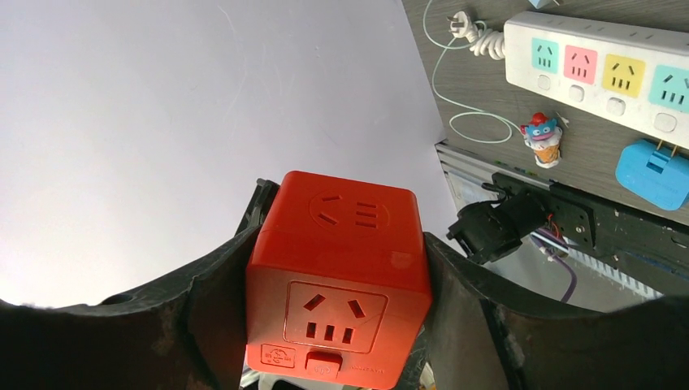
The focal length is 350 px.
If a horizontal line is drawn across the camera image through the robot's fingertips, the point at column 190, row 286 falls below it.
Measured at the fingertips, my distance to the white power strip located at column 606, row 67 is 31.6 cm.
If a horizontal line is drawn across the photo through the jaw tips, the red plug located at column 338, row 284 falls below it.
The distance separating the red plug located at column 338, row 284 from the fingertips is 4.4 cm.
